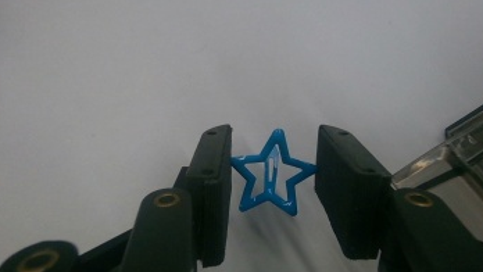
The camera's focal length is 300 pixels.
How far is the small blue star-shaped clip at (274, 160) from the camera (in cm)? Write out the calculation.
Real span ≈ 2.5 cm
Endpoints: (271, 201), (277, 129)
Span in pixels = √((277 - 271)² + (201 - 129)²) = 72 px
Depth = focal length × real span / span in pixels = 300 × 2.5 / 72 = 10.4 cm
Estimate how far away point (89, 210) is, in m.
0.120
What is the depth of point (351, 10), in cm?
18.0
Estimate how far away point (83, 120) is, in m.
0.137
